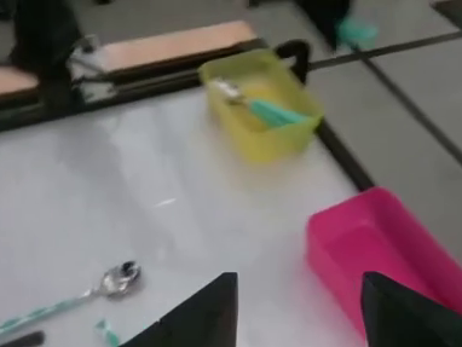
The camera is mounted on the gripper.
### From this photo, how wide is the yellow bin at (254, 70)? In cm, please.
13.9 cm, roughly.

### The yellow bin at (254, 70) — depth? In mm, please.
Its depth is about 674 mm.

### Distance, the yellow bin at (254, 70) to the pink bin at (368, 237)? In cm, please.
Looks like 35.3 cm.

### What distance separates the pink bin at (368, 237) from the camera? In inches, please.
Close to 20.8 in.

